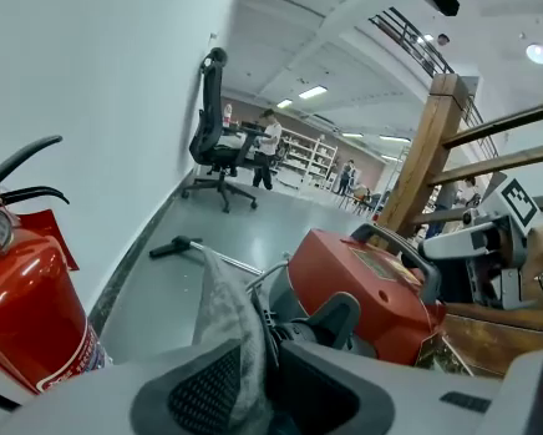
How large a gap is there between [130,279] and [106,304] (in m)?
0.162

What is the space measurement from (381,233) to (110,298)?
0.663 metres

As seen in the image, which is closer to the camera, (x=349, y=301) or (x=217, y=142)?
(x=349, y=301)

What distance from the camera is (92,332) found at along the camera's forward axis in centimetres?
14.5

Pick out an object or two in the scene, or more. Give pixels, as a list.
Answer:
- grey dust bag (224, 310)

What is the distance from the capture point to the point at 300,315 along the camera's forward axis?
7.07 inches

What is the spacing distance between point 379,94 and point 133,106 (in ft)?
15.665

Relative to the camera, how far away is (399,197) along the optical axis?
917 mm

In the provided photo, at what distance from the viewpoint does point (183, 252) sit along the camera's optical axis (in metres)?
0.769

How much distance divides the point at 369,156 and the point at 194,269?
19.716 feet

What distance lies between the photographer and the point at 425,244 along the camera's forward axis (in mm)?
179

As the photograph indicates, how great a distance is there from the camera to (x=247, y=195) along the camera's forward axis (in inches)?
66.23

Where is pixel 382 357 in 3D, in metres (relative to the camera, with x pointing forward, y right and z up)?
(0.131, 0.107, -0.124)

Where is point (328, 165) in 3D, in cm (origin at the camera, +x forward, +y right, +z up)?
(531.0, 160.5, 151.0)

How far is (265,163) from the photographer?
59.46 inches

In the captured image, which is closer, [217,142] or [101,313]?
[101,313]

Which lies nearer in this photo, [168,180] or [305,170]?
[168,180]

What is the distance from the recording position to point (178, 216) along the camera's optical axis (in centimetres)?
111.1
